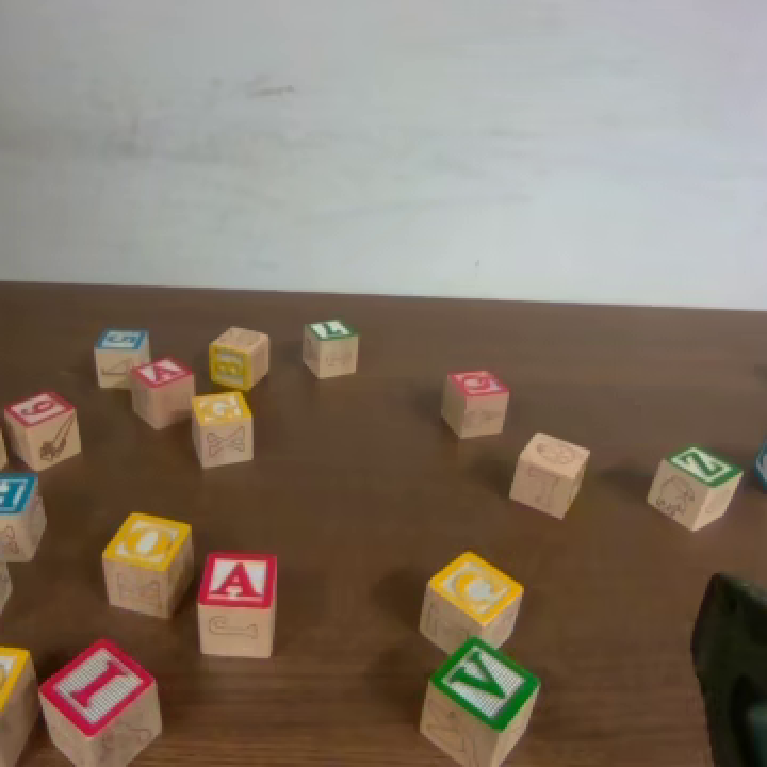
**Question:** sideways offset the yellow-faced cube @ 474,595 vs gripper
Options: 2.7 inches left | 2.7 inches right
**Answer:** 2.7 inches right

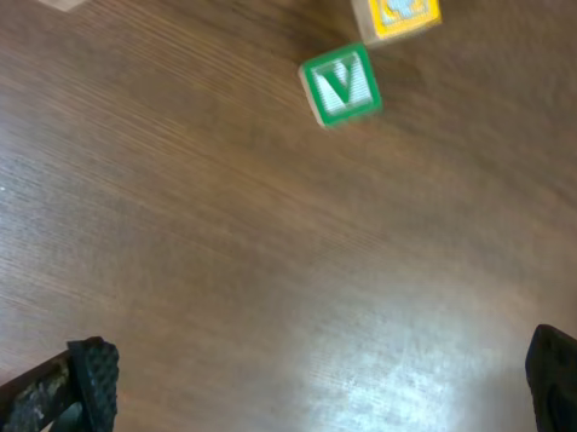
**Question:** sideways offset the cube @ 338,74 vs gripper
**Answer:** 0.5 inches right

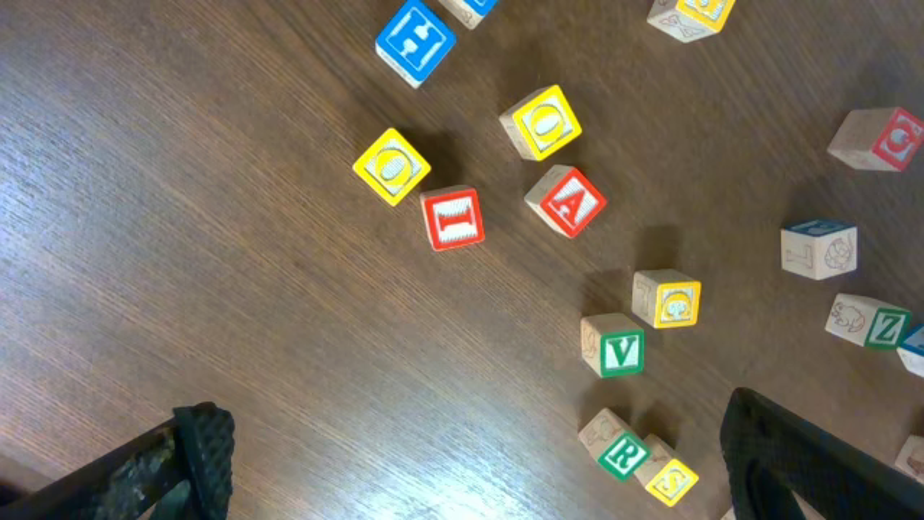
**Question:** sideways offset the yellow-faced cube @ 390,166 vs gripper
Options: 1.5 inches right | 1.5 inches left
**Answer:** 1.5 inches left

